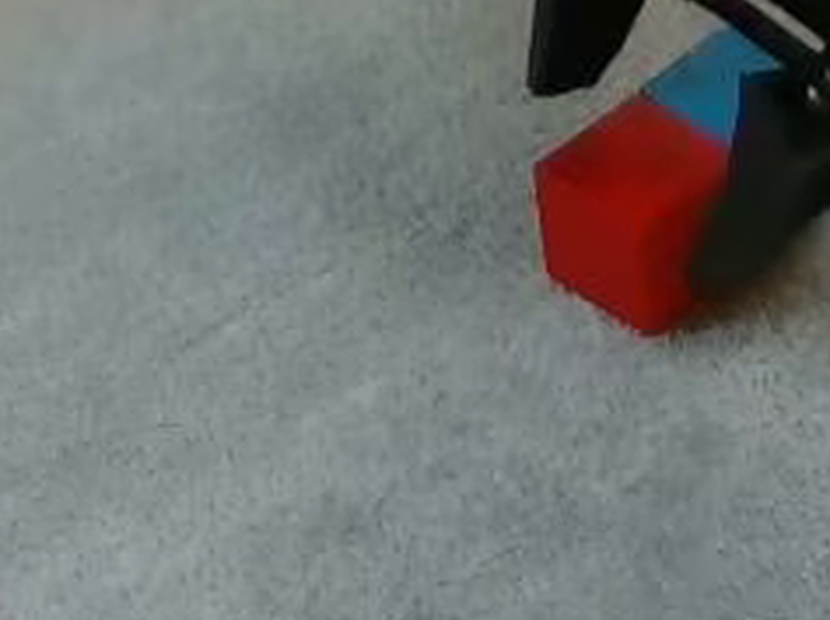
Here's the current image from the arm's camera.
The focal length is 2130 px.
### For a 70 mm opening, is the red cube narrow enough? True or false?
True

